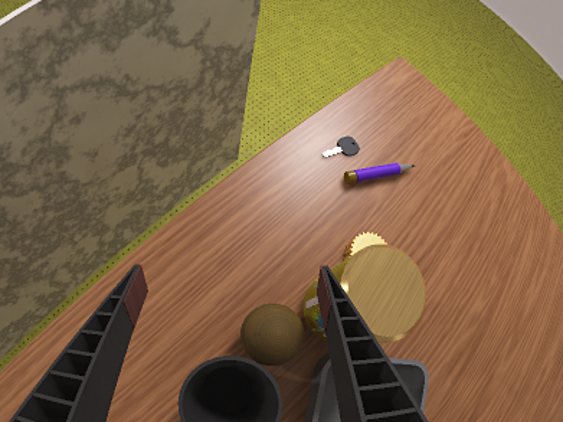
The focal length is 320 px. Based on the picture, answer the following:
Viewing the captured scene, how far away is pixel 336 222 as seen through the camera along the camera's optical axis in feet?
1.171

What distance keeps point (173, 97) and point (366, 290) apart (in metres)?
0.675

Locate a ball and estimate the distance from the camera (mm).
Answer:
(272, 334), 244 mm

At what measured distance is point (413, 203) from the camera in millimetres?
389

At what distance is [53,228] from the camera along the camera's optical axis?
2.218ft

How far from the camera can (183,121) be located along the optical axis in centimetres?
82.5

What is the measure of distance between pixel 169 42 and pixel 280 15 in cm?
156.3

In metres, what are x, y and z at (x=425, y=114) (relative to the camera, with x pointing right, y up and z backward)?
(0.229, 0.154, -0.463)

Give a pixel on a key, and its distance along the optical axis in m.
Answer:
(344,147), 0.397 m

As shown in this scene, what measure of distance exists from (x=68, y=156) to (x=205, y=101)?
40.0 cm

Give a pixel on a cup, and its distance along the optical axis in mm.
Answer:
(231, 403), 259 mm

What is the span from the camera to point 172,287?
0.295 meters

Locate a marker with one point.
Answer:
[375,172]

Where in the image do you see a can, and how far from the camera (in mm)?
[376,293], 217 mm

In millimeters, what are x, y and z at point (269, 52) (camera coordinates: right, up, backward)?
(-52, 875, -1634)

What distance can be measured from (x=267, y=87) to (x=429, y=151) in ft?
4.076

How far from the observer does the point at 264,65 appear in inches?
62.28

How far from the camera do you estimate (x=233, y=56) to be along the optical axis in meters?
0.767

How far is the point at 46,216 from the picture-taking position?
625 millimetres
